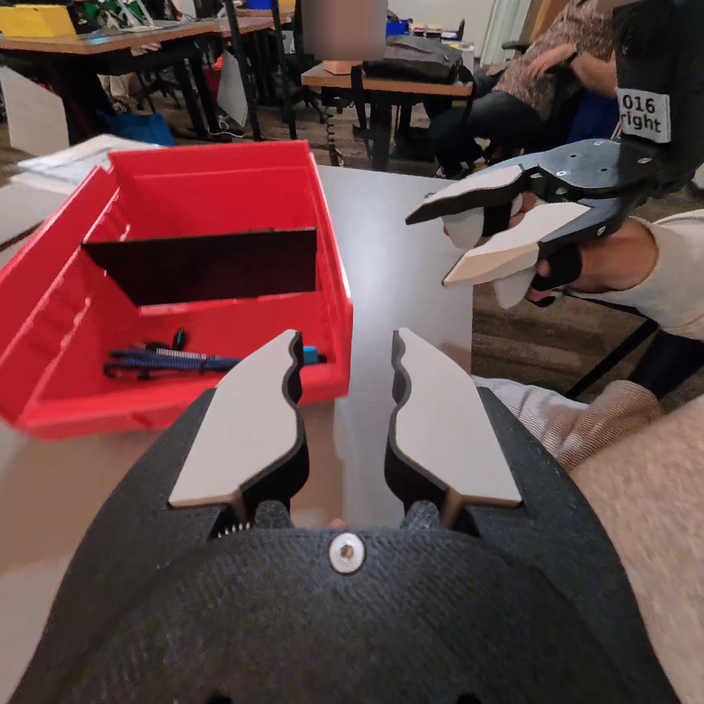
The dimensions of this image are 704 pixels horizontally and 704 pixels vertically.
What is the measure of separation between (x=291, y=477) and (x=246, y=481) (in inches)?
0.44

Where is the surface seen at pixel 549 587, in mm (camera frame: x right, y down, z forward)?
(31, 37, 46)

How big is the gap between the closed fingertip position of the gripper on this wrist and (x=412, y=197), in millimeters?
421

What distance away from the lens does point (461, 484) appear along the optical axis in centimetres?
6.4

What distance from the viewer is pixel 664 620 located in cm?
15.3

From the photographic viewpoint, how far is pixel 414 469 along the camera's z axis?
0.068 metres

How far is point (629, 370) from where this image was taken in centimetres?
115.5

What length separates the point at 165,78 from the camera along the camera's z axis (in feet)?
11.712

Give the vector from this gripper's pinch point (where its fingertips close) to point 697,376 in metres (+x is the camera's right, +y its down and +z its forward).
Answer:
(1.343, 0.104, 1.002)

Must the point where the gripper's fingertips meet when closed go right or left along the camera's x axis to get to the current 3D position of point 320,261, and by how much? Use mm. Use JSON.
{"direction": "left", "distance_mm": 27}

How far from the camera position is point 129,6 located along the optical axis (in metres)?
1.792

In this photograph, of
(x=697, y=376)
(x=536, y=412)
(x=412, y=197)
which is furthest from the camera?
(x=697, y=376)

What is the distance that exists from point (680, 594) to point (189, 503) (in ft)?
0.815

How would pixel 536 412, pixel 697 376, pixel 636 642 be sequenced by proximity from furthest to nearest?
pixel 697 376, pixel 536 412, pixel 636 642

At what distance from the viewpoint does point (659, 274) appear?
0.736 feet

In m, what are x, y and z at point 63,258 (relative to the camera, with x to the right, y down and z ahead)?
(-0.222, -0.072, 0.228)

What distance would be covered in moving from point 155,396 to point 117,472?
0.072 meters

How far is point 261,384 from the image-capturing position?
9.2 centimetres

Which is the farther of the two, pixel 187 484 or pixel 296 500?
pixel 296 500

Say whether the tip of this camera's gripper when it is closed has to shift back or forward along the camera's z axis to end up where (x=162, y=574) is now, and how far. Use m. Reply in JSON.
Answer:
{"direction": "back", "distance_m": 0.096}

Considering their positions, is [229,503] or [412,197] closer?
[229,503]

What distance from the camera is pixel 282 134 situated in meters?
2.869

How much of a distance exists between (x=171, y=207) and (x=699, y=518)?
534mm

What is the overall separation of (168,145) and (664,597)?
3.164m

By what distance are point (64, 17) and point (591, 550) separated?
9.471ft

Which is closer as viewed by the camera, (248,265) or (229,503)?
(229,503)

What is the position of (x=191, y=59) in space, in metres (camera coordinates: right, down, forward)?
(-1.274, -2.326, 2.347)
